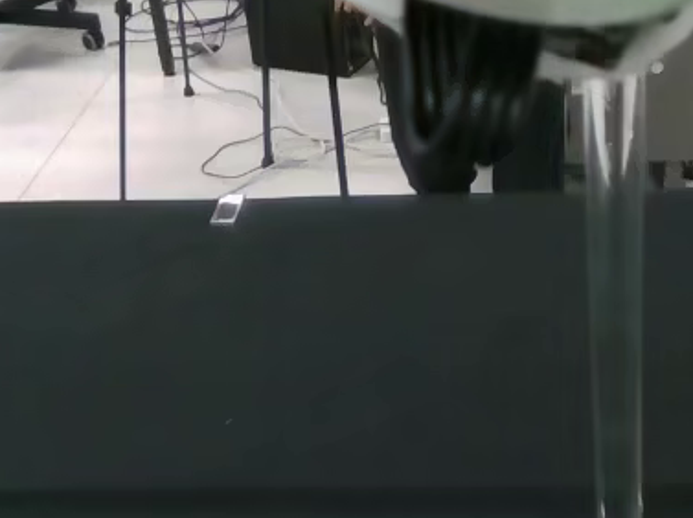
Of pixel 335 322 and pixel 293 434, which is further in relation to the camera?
pixel 335 322

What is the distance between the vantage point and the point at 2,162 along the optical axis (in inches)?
107.56

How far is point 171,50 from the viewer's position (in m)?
3.20

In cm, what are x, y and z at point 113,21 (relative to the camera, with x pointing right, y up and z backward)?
(-69.6, 71.3, -351.1)

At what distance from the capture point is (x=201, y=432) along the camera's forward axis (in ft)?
2.07

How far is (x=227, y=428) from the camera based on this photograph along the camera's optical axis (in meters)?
0.63

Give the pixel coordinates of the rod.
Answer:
(616, 434)

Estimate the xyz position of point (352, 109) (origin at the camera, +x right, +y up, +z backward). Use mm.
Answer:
(15, 378, -2869)

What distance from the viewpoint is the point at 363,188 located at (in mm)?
2475

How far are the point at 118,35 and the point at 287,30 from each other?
118.7cm

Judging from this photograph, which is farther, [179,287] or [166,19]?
[166,19]

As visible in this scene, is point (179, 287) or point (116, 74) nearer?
point (179, 287)

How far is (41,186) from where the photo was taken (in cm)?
261.0

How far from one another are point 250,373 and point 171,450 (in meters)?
0.08

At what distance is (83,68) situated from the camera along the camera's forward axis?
10.627 feet

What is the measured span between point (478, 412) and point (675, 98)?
1730mm

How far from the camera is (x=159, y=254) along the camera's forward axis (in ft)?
2.66

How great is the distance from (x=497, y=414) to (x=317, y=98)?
7.791 ft
